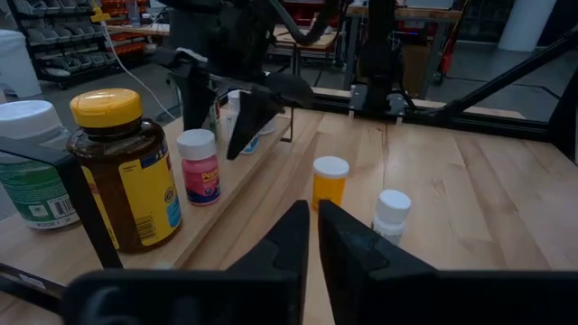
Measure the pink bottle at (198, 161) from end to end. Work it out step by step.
Actual span ≈ 8.3 cm
Endpoints: (195, 129), (203, 205)
Apparent span = √((203 − 195)² + (205 − 129)²) = 76 px
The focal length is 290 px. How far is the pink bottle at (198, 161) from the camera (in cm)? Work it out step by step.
Depth = focal length × actual span / apparent span = 290 × 8.3 / 76 = 31.7 cm
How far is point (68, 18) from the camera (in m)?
3.295
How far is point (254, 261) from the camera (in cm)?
6.2
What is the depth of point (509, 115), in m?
0.707
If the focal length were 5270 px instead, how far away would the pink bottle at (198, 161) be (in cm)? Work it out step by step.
Depth = focal length × actual span / apparent span = 5270 × 8.3 / 76 = 575.5 cm
